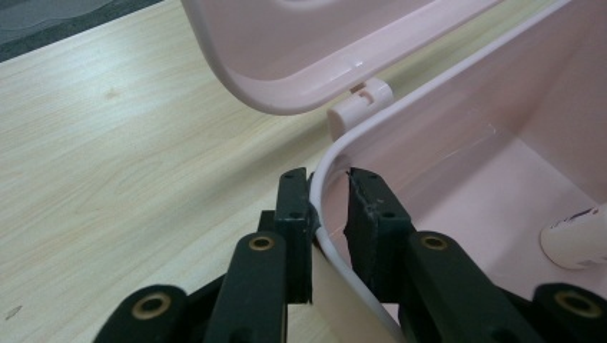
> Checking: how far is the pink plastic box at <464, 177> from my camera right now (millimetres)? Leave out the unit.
227
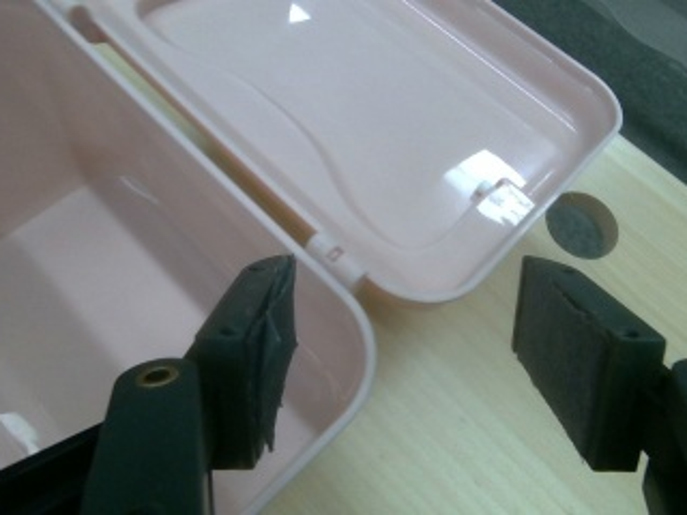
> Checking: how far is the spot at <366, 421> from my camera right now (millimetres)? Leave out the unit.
250
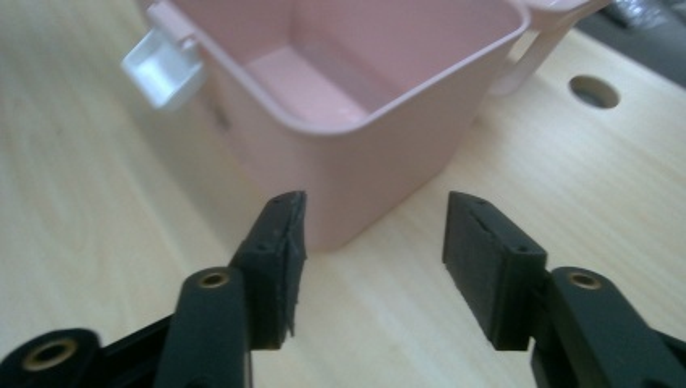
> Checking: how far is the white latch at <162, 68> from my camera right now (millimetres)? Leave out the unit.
175
